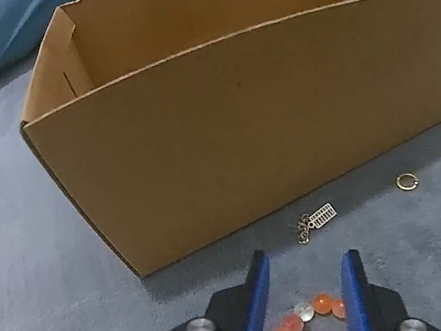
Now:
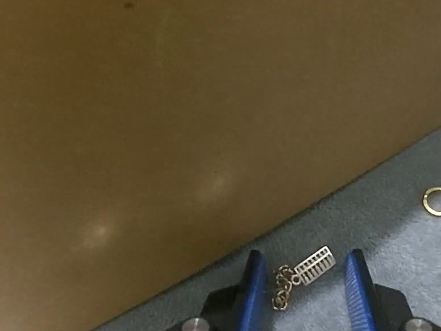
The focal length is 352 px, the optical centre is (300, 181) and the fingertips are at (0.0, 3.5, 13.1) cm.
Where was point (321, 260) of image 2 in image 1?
[327, 211]
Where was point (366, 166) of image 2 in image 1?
[360, 160]
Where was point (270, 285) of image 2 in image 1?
[297, 228]
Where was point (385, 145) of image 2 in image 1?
[372, 146]
